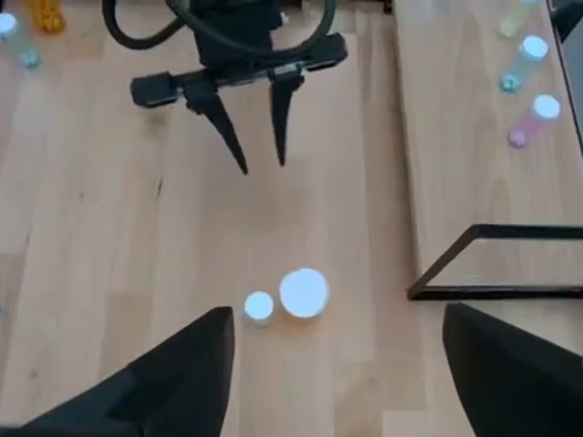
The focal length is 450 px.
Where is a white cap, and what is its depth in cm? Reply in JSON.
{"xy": [303, 286], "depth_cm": 41.8}
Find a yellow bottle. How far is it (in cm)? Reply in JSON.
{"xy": [515, 20], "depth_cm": 53.4}
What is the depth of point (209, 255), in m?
0.496
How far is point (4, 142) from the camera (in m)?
0.532
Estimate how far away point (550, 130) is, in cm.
51.0
